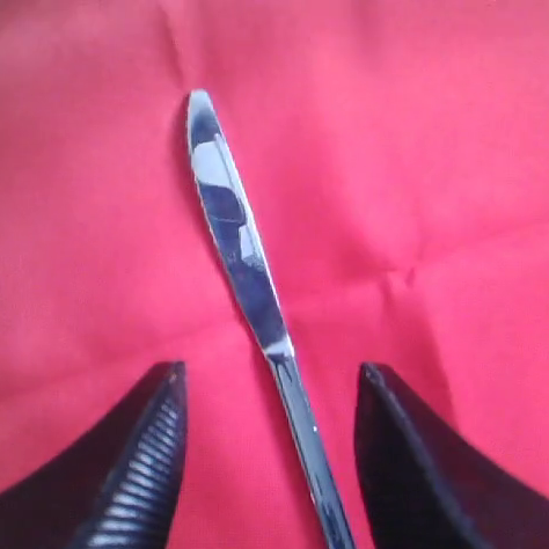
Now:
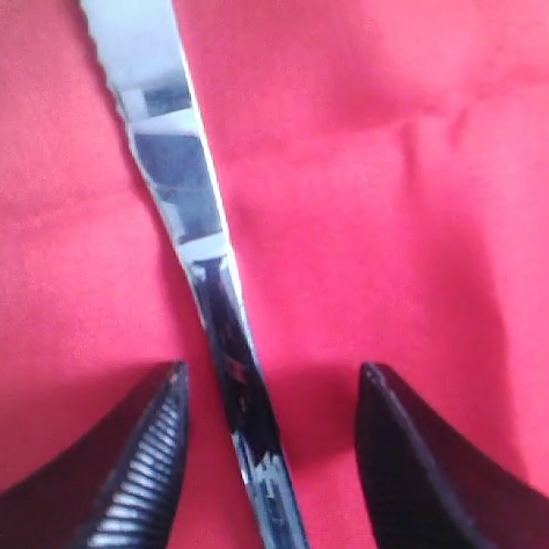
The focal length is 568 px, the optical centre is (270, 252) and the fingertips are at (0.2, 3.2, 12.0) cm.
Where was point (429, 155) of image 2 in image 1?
[396, 293]
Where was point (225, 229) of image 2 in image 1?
[288, 337]
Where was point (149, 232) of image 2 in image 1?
[246, 343]
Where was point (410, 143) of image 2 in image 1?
[386, 289]
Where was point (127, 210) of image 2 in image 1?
[234, 332]
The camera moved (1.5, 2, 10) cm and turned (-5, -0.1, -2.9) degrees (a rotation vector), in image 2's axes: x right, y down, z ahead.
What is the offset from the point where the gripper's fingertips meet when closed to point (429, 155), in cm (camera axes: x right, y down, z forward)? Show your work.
Match in image 1: (396, 293)
Lens distortion: small
Without the rotation = (396, 293) rotated by (5, 0.1, 2.9) degrees = (396, 250)
Disparity in y = 250 - 155 = 95 px
Pixels from centre = 250 - 252 = -2 px
Depth = (focal length · move down - pixels from centre · move ahead) / disparity = (568 · 2 - (-2) · 10) / 95 = (1136 - (-20)) / 95 = 1156 / 95 = 12.2 cm
Right of the camera = (x - centre x) · depth / focal length = (429 - 270) · 12.2 / 568 = 3.4 cm
Down from the camera = (y - centre y) · depth / focal length = (155 - 252) · 12.2 / 568 = -2.1 cm
Offset = (right, down, depth) - fingertips = (3.4, -2.1, 12.2) - (0.2, 3.2, 12.0) = (3.2, -5.3, 0.2) cm
Between the fingers? no
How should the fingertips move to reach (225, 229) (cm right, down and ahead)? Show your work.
Match in image 1: (288, 337)
Lens distortion: small
Without the rotation = (288, 337) rotated by (5, 0.1, 2.9) degrees = (286, 288)
Disparity in x = 286 - 225 = 61 px
Pixels from centre = 286 - 270 = 16 px
Depth = (focal length · move right - pixels from centre · move ahead) / disparity = (568 · 1.5 - 16 · 10) / 61 = (852 - 160) / 61 = 692 / 61 = 11.3 cm
Right of the camera = (x - centre x) · depth / focal length = (225 - 270) · 11.3 / 568 = -0.9 cm
Down from the camera = (y - centre y) · depth / focal length = (229 - 252) · 11.3 / 568 = -0.5 cm
Offset = (right, down, depth) - fingertips = (-0.9, -0.5, 11.3) - (0.2, 3.2, 12.0) = (-1.1, -3.7, -0.7) cm
Between the fingers? no
